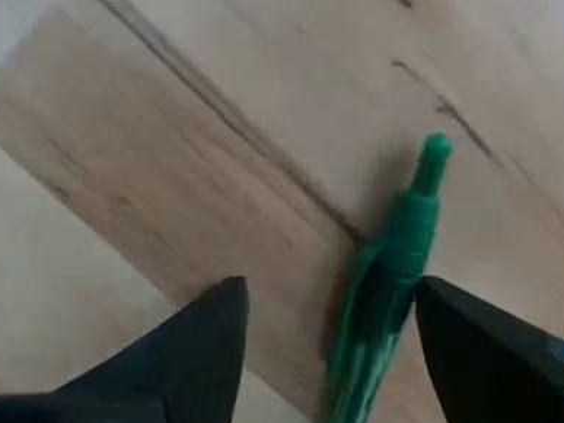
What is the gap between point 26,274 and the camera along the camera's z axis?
0.348 feet

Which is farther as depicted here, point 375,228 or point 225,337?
point 375,228

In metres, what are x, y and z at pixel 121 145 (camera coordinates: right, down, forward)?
(-0.034, -0.014, 0.100)

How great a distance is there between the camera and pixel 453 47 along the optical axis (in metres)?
0.10

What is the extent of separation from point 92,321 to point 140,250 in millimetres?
21

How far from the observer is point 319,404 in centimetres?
11.9

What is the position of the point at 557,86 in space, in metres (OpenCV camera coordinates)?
(0.060, -0.027, 0.101)

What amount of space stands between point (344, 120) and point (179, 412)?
0.215ft

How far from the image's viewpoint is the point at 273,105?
9.9 cm

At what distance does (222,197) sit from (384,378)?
6.1cm

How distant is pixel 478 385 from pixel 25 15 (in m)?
0.11

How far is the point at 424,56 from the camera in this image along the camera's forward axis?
9.8cm

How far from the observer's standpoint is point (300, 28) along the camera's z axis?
9.5 cm

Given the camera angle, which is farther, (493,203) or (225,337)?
(493,203)

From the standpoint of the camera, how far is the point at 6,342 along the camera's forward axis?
110mm

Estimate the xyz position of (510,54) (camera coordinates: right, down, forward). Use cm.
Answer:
(4.9, -3.3, 9.9)

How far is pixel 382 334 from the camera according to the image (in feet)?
0.35

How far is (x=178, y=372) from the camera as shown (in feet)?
0.21

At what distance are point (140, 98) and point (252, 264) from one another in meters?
0.04

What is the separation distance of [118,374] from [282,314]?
54mm

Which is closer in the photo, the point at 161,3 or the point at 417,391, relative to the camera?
the point at 161,3
